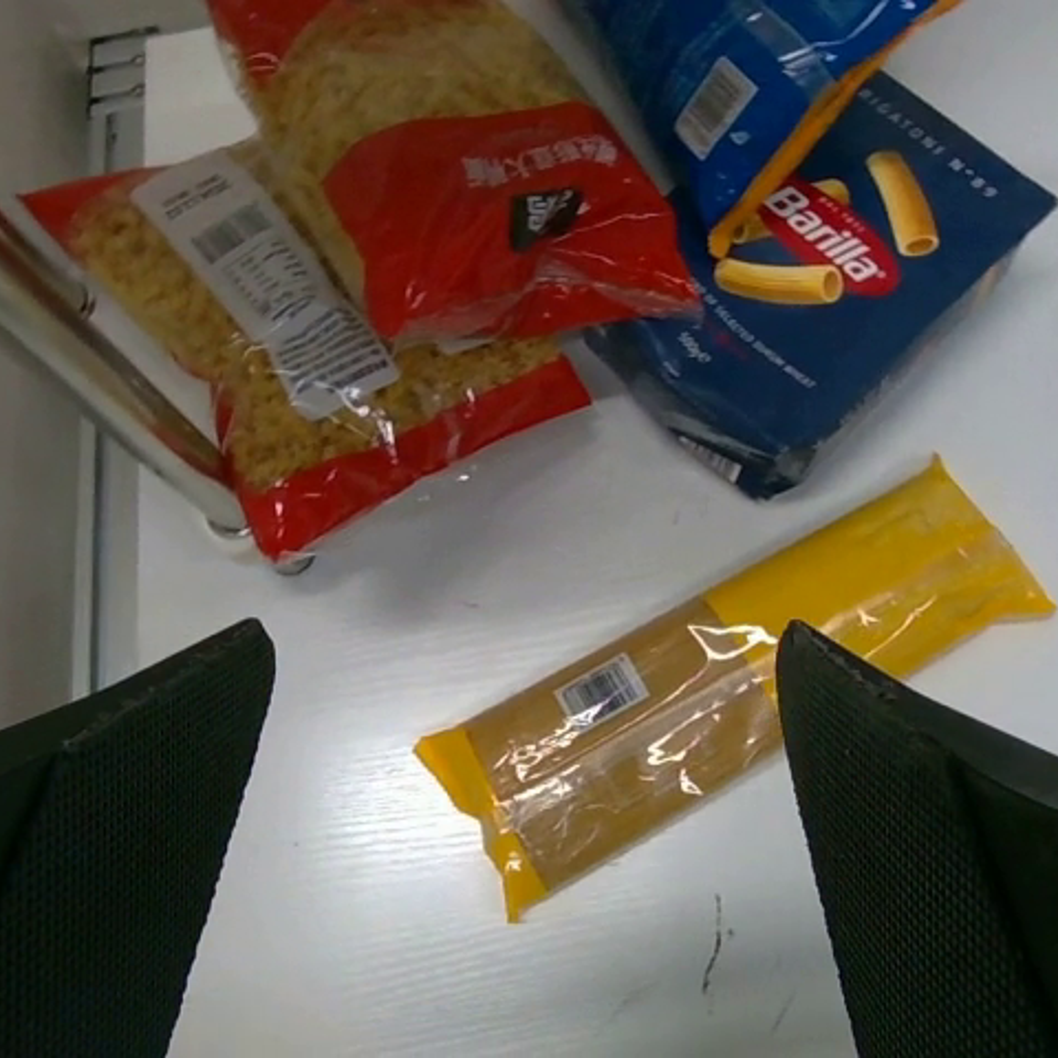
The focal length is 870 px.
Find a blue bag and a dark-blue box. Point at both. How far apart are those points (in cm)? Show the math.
Blue bag: pixel (774, 67), depth ≈ 36.7 cm
Dark-blue box: pixel (840, 287), depth ≈ 41.3 cm
Offset across the image ≈ 9.2 cm
Depth offset = 41.3 - 36.7 = 4.6 cm
Total distance = sqrt(offset across the image^2 + depth offset^2) = sqrt(9.2^2 + 4.6^2) = 10.3 cm
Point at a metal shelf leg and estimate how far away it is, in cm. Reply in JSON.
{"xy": [25, 331], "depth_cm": 25.1}
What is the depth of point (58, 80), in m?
0.608
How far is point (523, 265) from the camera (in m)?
0.365
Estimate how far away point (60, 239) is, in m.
0.377
